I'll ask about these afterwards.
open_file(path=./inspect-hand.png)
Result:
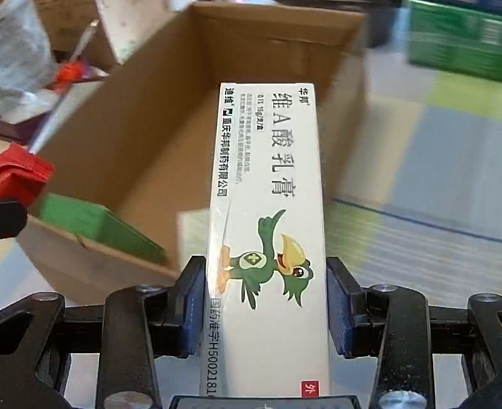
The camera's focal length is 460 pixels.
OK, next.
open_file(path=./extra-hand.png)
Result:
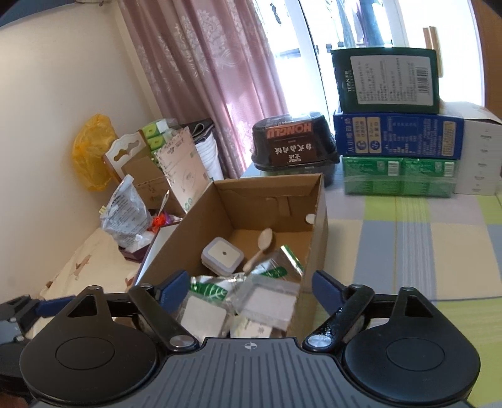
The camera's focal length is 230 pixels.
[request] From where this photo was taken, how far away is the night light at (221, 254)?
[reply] Around 0.406 m
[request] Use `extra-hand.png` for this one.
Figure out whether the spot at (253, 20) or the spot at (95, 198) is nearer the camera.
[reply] The spot at (253, 20)
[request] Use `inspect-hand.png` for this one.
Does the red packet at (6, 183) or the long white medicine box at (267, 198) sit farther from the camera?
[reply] The red packet
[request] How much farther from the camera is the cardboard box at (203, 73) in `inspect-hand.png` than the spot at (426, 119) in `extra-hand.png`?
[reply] 0.255 m
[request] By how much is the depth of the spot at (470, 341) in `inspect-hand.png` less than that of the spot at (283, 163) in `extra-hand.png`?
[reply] 0.418 m
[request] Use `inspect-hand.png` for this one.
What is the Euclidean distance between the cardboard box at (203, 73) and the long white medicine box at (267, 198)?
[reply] Around 0.463 m
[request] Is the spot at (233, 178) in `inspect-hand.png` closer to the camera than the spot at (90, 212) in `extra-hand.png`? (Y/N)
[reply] Y
